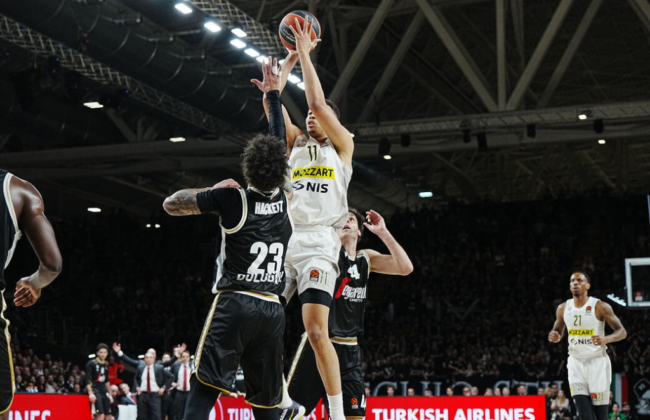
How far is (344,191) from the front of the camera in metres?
7.23

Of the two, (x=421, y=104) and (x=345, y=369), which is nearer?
(x=345, y=369)

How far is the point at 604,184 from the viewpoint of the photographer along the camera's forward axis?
43250 mm

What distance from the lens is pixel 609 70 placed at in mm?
32531

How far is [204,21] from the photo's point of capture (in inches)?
704

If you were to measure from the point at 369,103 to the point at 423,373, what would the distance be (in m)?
7.92

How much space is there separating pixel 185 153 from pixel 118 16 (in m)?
9.03

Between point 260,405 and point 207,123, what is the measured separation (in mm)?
16900

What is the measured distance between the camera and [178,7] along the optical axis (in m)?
17.1

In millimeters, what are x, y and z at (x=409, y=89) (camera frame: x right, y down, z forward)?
(3306, -4728, 33281)

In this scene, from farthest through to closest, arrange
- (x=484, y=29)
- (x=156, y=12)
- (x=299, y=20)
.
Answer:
(x=484, y=29), (x=156, y=12), (x=299, y=20)

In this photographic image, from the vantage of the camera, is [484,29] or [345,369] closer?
[345,369]

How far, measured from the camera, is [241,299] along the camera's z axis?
18.7ft

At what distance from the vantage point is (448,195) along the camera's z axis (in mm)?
43062

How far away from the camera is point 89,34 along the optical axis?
54.7 ft

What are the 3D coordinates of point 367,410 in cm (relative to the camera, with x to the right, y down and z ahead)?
(63, 293, 1237)

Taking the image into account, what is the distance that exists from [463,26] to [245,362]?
24.6 m

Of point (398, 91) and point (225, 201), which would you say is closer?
point (225, 201)

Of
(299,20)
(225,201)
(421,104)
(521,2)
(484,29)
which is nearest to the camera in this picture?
(225,201)

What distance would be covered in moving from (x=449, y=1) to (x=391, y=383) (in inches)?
421

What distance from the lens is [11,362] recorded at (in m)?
4.59

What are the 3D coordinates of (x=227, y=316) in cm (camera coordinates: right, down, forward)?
(-65, 71, 564)

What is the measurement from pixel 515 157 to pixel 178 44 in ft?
79.3
